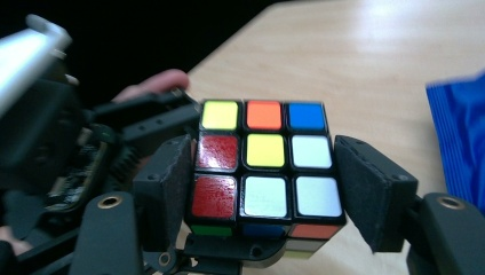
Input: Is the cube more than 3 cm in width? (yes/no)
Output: yes
